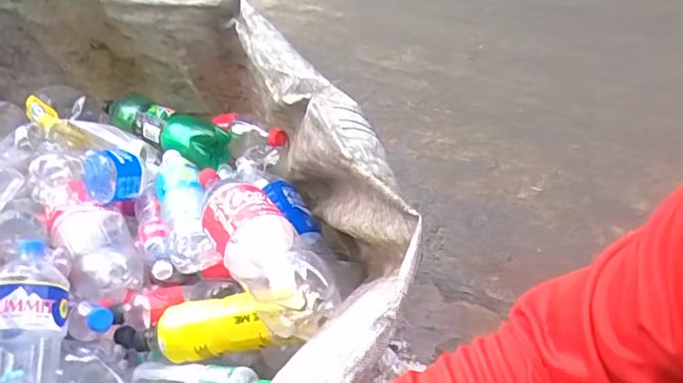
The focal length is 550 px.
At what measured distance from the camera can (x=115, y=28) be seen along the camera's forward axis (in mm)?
972

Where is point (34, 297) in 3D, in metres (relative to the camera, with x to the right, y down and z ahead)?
(-0.372, 0.129, 0.671)

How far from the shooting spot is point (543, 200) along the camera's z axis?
1672 mm

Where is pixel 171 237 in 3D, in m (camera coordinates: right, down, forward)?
(-0.251, 0.069, 0.820)

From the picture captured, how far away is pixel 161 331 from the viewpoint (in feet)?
2.422

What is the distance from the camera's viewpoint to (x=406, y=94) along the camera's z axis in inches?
88.04

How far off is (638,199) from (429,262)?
0.634 m

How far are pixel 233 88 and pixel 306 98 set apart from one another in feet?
1.113

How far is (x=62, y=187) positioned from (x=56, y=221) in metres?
0.052

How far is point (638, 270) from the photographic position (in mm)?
273

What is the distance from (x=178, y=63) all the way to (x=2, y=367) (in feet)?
1.889

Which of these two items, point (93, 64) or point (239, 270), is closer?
point (239, 270)

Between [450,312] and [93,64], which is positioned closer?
[93,64]

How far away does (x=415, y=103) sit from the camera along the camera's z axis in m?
2.214

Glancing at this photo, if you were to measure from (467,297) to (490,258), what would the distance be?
15.4 cm

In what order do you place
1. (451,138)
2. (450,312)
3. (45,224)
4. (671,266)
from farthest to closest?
(451,138), (450,312), (45,224), (671,266)

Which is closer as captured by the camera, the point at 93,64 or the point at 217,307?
the point at 217,307

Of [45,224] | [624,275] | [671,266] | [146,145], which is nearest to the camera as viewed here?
[671,266]

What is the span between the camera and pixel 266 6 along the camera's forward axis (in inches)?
100.11

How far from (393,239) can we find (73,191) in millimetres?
517

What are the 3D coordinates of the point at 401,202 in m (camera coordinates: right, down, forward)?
(0.063, 0.012, 0.587)

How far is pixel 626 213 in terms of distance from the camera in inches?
61.37

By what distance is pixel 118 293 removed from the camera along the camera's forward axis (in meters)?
0.823
